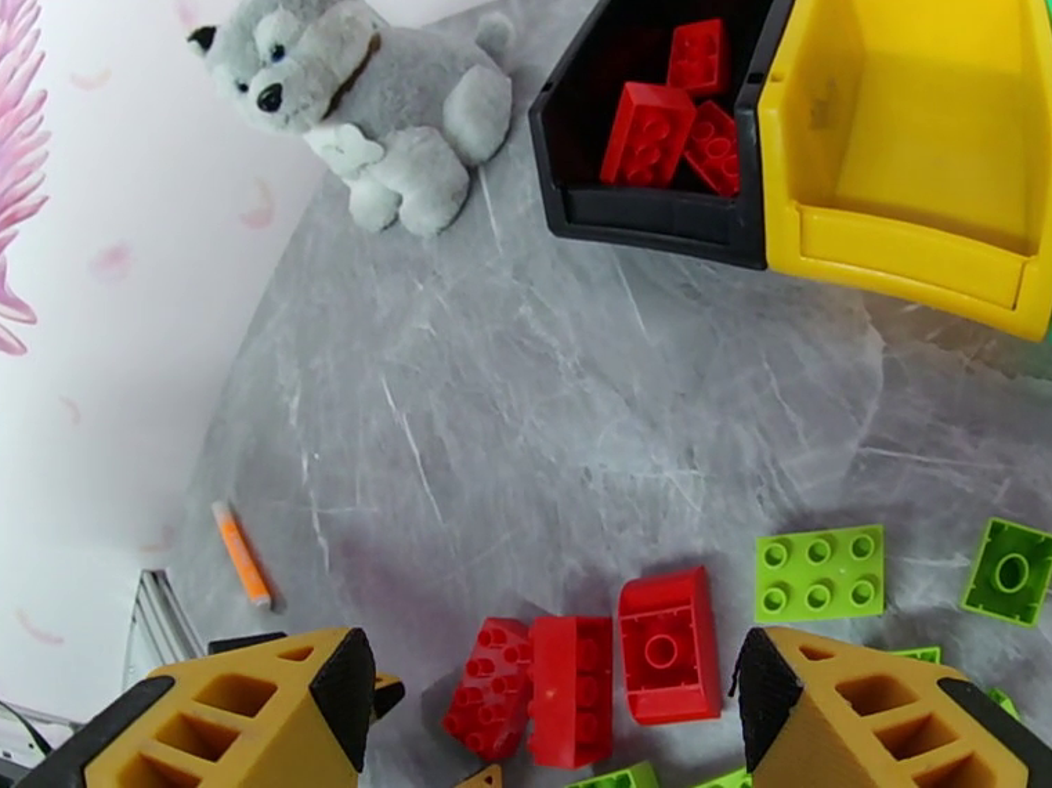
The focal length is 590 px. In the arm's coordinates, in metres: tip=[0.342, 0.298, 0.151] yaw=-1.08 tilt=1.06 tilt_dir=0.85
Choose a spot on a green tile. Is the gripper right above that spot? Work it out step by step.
Green tile: pixel (817, 575)
Where the gripper would land: (756, 641)
Error right in the image: about 0.029 m
Error up in the image: about 0.020 m
Image right, in the arm's axes = (cos(yaw), sin(yaw)) = (cos(-1.08), sin(-1.08)) = (0.471, -0.882)
Image up, in the arm's axes = (-sin(yaw), cos(yaw)) = (0.882, 0.471)
Move = error right * image right + error up * image up = 0.029 * (0.471, -0.882) + 0.020 * (0.882, 0.471) = (0.031, -0.016) m
New position = tip + move = (0.342, 0.298) + (0.031, -0.016) = (0.373, 0.282) m
Length of the move = sqrt(0.031^2 + (-0.016)^2) = 0.035 m
Lined up (within 0.02 m)? 0.035 >= 0.02, so no
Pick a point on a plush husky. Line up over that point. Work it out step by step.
Plush husky: pixel (402, 109)
Where the gripper would land: (756, 641)
Error right in the image: about -0.146 m
Error up in the image: about 0.307 m
Image right, in the arm's axes = (cos(yaw), sin(yaw)) = (cos(-1.08), sin(-1.08)) = (0.471, -0.882)
Image up, in the arm's axes = (-sin(yaw), cos(yaw)) = (0.882, 0.471)
Move = error right * image right + error up * image up = -0.146 * (0.471, -0.882) + 0.307 * (0.882, 0.471) = (0.202, 0.273) m
New position = tip + move = (0.342, 0.298) + (0.202, 0.273) = (0.544, 0.571) m
Length of the move = sqrt(0.202^2 + 0.273^2) = 0.340 m
Lined up to begin with (within 0.02 m)? 0.340 >= 0.02, so no
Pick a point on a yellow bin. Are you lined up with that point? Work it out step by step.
Yellow bin: pixel (921, 152)
Where the gripper would land: (756, 641)
Error right in the image: about 0.124 m
Error up in the image: about 0.193 m
Image right, in the arm's axes = (cos(yaw), sin(yaw)) = (cos(-1.08), sin(-1.08)) = (0.471, -0.882)
Image up, in the arm's axes = (-sin(yaw), cos(yaw)) = (0.882, 0.471)
Move = error right * image right + error up * image up = 0.124 * (0.471, -0.882) + 0.193 * (0.882, 0.471) = (0.229, -0.018) m
New position = tip + move = (0.342, 0.298) + (0.229, -0.018) = (0.571, 0.280) m
Length of the move = sqrt(0.229^2 + (-0.018)^2) = 0.230 m
Lined up (within 0.02 m)? 0.230 >= 0.02, so no
